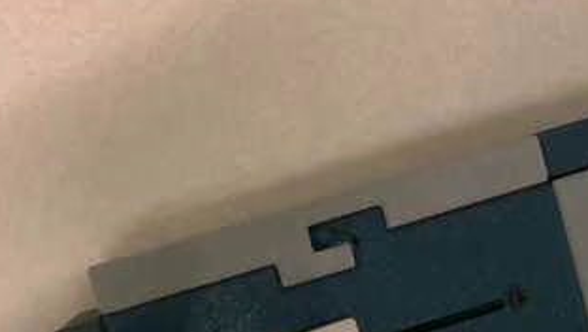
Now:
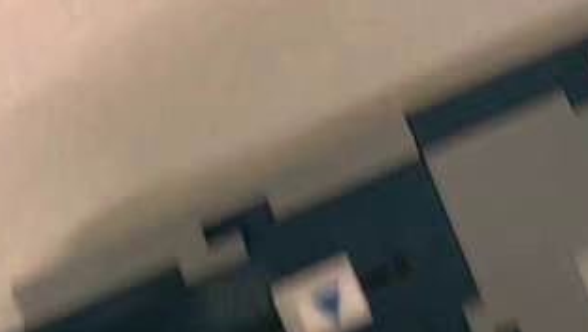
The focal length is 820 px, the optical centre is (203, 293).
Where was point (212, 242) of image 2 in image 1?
[316, 240]
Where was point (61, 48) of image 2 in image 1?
[135, 27]
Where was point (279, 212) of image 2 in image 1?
[393, 217]
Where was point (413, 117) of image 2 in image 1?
[546, 135]
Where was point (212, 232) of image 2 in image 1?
[316, 230]
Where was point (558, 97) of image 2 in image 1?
out of view
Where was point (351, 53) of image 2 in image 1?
[437, 76]
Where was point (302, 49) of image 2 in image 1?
[388, 65]
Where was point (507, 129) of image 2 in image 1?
out of view
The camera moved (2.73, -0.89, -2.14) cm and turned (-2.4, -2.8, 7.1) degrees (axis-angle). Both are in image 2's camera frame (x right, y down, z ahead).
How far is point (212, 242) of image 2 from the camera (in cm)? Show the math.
In image 1: (316, 240)
Lens distortion: small
Corrected for the turn = (316, 240) rotated by (2.4, 2.8, -7.1) degrees = (348, 189)
Disparity in x = 348 - 212 = 136 px
Pixels from centre = 348 - 203 = 145 px
Depth = (focal length · move right - pixels from centre · move ahead) / disparity = (820 · 2.73 - 145 · (-2.14)) / 136 = (2238.6 - (-310.3)) / 136 = 2548.9 / 136 = 18.7 cm
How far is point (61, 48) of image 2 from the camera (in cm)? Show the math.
In image 1: (135, 27)
Lens distortion: small
Corrected for the turn = (135, 27) rotated by (2.4, 2.8, -7.1) degrees = (140, -2)
Disparity in x = 140 - 61 = 79 px
Pixels from centre = 140 - 203 = -63 px
Depth = (focal length · move right - pixels from centre · move ahead) / disparity = (820 · 2.73 - (-63) · (-2.14)) / 79 = (2238.6 - 134.82) / 79 = 2103.78 / 79 = 26.6 cm
